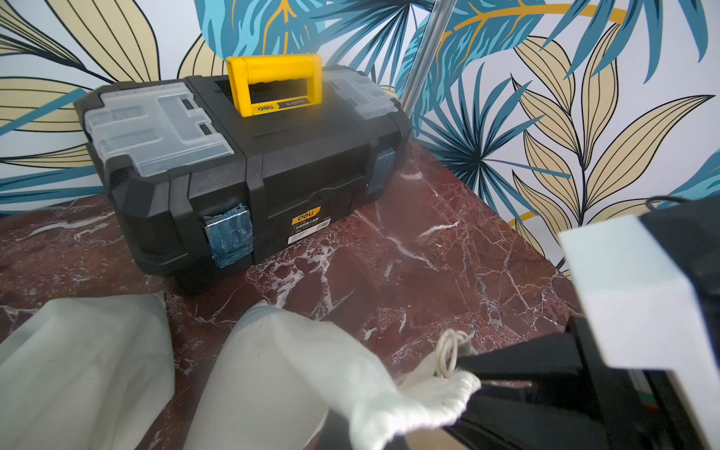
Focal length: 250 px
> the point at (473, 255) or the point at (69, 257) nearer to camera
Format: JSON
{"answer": "point at (69, 257)"}
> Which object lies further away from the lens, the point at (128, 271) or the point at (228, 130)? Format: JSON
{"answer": "point at (128, 271)"}
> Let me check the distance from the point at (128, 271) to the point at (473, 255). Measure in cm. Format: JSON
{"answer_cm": 58.4}
